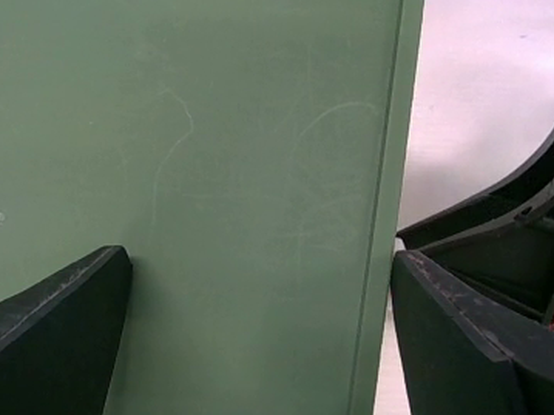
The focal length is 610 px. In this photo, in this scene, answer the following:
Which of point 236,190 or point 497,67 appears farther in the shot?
point 497,67

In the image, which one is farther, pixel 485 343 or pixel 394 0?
pixel 394 0

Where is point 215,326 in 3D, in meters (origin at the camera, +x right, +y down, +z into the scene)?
(-0.015, 0.029, 0.150)

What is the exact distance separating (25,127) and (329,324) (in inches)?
3.70

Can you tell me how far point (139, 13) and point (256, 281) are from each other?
77 mm

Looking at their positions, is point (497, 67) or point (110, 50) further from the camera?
point (497, 67)

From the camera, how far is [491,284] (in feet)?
0.879

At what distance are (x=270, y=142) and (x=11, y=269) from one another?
0.074 meters

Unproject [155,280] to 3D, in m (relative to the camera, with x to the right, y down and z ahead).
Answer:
(-0.030, 0.018, 0.152)

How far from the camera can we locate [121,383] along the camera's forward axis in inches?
5.89

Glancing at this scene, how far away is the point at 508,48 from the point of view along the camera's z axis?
1.225 ft

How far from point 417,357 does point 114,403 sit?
0.247ft

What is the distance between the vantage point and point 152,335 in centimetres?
15.0

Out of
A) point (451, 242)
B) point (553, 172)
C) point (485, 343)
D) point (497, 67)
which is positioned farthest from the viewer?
point (497, 67)

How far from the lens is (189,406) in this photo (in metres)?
0.149

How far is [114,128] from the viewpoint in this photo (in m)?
0.156

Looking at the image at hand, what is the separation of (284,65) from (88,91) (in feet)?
0.170

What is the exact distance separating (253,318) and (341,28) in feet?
0.253

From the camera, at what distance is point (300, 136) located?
0.153 meters

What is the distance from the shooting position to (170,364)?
0.150 meters

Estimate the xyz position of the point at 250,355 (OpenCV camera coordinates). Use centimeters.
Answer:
(-0.6, 3.6, 14.9)

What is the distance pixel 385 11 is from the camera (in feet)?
0.506

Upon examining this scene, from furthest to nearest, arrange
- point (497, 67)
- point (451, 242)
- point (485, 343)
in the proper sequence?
point (497, 67)
point (451, 242)
point (485, 343)
